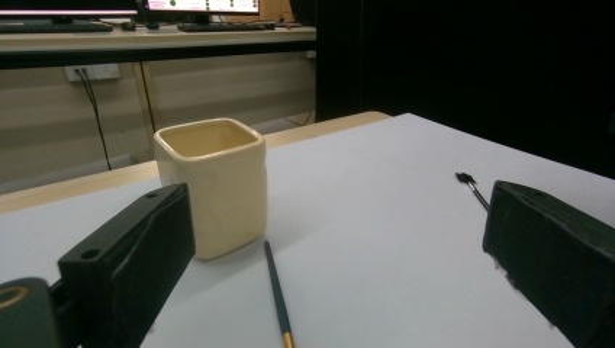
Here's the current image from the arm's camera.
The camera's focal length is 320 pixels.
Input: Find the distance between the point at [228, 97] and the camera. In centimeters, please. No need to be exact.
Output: Close to 165 centimeters.
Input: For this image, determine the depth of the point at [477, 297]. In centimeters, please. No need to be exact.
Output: Around 27 centimeters.
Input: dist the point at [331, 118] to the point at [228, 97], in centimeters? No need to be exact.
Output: Estimated: 55 centimeters.
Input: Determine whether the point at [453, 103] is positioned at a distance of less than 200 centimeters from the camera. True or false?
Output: true
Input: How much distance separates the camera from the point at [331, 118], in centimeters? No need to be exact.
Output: 163 centimeters from the camera.
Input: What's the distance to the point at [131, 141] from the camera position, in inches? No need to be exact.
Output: Somewhere near 55 inches.
